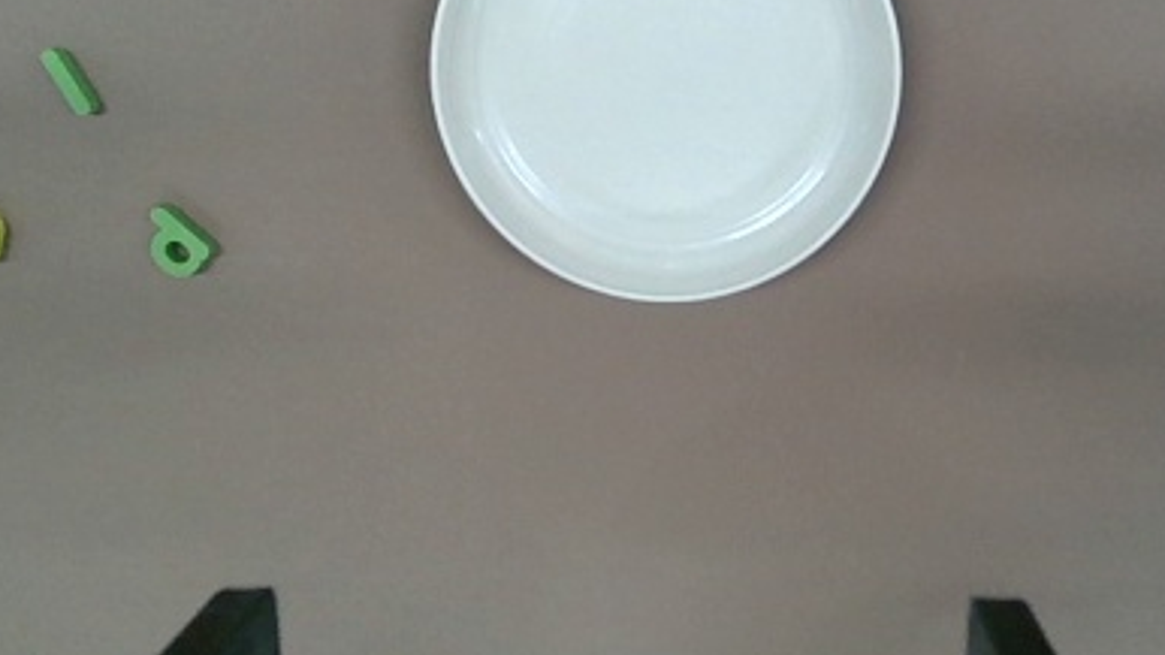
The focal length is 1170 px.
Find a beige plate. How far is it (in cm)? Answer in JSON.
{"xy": [665, 67], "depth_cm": 51.5}
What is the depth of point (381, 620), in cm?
60.5
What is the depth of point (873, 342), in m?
0.553
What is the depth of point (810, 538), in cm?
58.5
